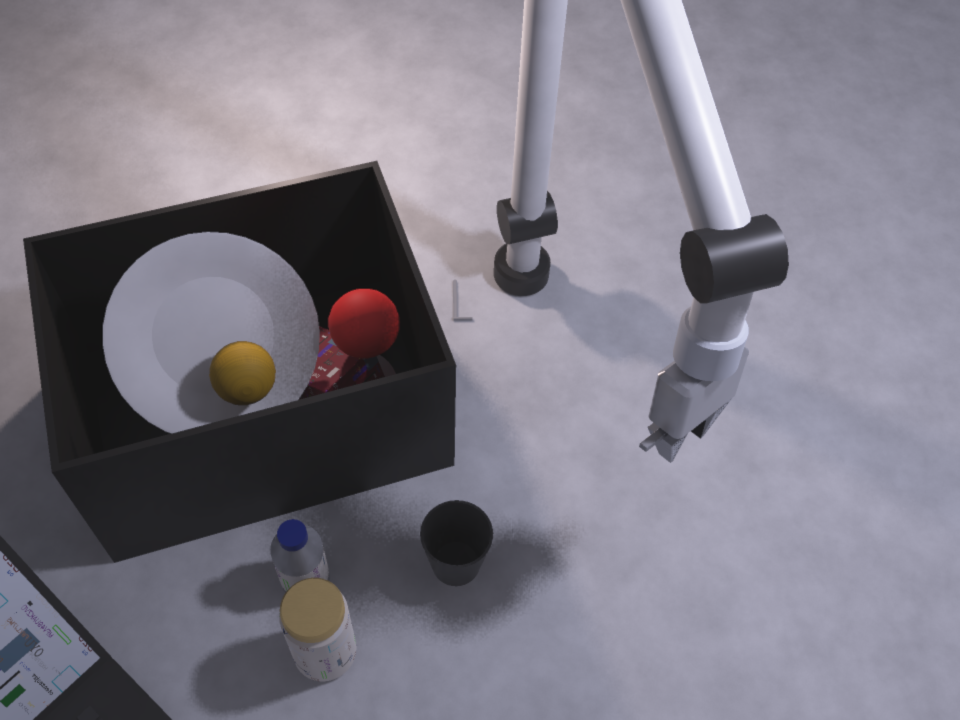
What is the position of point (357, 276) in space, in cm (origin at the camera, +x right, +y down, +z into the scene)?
(-16.1, -11.0, 135.1)

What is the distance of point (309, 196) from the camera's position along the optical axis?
1201 mm

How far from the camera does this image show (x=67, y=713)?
1.046m

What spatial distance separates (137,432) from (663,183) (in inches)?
31.64

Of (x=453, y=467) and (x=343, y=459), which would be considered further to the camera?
(x=453, y=467)

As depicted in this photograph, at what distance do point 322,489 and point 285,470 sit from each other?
0.246ft

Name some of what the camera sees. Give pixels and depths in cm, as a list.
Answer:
- jar (318,629): 97.7 cm
- bottle (298,554): 105.0 cm

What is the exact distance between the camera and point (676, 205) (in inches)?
57.90

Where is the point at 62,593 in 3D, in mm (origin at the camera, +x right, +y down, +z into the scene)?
(-459, 257, 1128)

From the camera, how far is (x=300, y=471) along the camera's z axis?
3.671ft

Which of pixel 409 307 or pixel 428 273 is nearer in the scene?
pixel 409 307

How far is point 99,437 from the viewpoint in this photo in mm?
1219

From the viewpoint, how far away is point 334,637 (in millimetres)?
991

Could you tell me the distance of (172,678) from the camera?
3.546ft

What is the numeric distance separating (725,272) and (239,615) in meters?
0.666

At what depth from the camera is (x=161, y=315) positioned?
3.628 feet

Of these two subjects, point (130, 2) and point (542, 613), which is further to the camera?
point (130, 2)

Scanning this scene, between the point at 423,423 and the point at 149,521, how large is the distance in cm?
31.1
